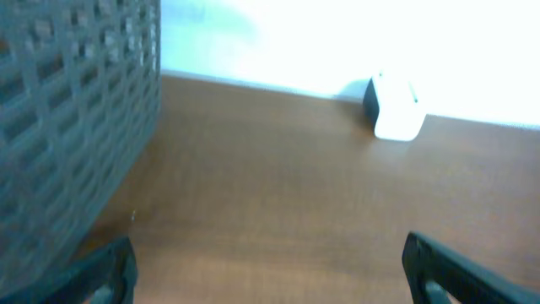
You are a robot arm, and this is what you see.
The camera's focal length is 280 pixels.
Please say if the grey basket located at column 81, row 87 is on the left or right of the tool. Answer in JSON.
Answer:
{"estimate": "left"}
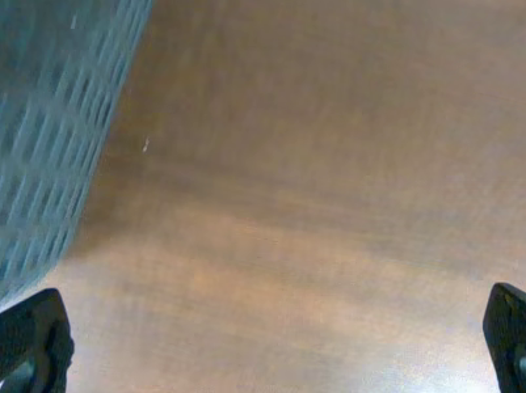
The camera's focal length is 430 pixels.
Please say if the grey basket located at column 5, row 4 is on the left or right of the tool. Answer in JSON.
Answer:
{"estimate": "left"}
